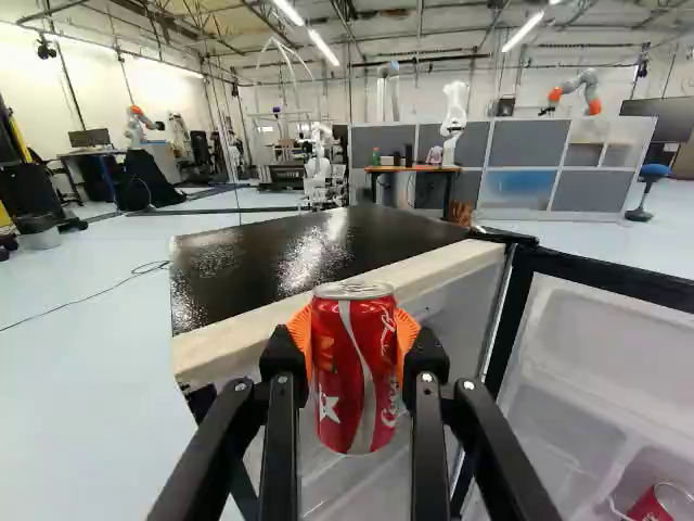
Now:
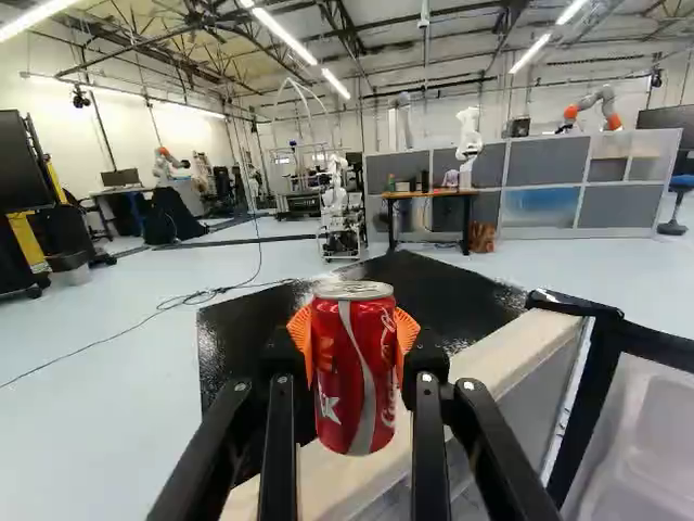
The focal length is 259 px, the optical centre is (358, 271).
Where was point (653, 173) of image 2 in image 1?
[626, 160]
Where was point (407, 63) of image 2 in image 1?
[399, 32]
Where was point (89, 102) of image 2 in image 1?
[55, 53]
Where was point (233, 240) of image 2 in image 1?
[212, 209]
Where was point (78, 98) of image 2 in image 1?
[43, 48]
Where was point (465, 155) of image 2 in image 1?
[449, 131]
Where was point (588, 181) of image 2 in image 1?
[564, 165]
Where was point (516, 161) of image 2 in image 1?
[499, 140]
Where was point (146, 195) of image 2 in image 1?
[118, 158]
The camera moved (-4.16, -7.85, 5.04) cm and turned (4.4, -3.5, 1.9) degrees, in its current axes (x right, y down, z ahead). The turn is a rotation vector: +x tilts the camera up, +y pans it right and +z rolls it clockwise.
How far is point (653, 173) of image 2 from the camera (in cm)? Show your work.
Match in image 1: (626, 160)
Lens distortion: too large to triangulate
Depth ≈ 279.1 cm
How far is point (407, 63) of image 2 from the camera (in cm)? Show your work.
Match in image 1: (399, 32)
Lens distortion: small
Corrected for the turn = (399, 32) rotated by (-4.4, 3.5, -1.9) degrees = (405, 63)
Shift in x = 405 − 407 = -2 px, too small to triangulate
Depth ≈ 615.7 cm
